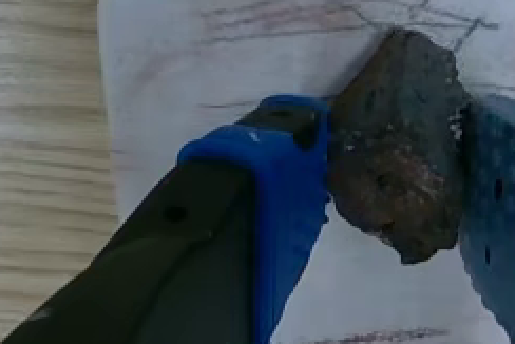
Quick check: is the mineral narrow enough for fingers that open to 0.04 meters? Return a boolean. true
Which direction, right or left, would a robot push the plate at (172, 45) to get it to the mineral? right
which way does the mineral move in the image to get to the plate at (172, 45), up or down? up
